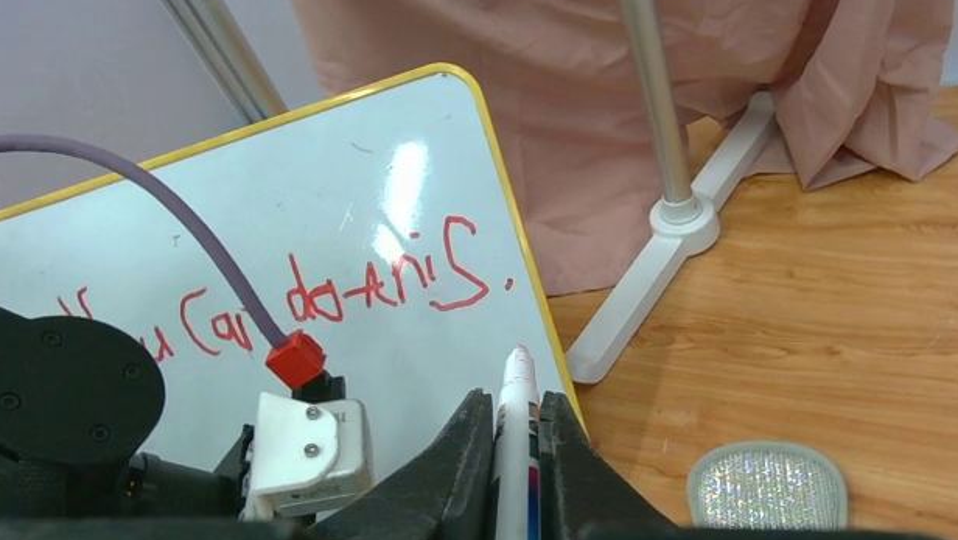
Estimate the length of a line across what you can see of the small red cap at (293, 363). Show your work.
Real size: about 2.1 cm
Opposite edges: (280, 377), (315, 342)
Size in the image = sqrt((315 - 280)^2 + (377 - 342)^2) = 49 px
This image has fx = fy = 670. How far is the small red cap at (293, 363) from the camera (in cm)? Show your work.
Depth = focal length * real size / size in the image = 670 * 2.1 / 49 = 28.7 cm
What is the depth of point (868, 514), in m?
0.396
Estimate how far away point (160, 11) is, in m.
0.907
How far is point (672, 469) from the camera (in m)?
0.451
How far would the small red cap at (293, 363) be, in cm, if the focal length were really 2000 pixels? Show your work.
Depth = focal length * real size / size in the image = 2000 * 2.1 / 49 = 85.7 cm
